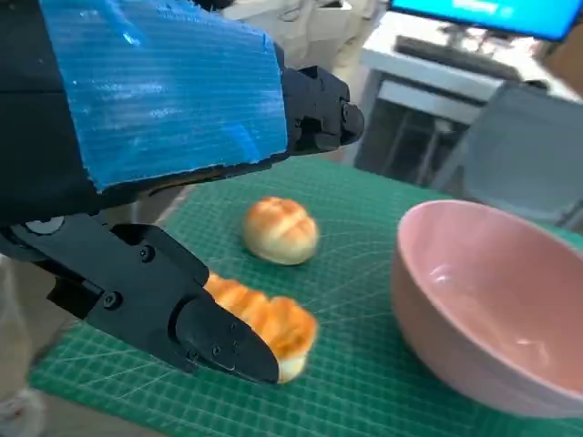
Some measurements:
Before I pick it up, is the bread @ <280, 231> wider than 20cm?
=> No
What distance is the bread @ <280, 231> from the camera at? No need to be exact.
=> Depth: 34cm.
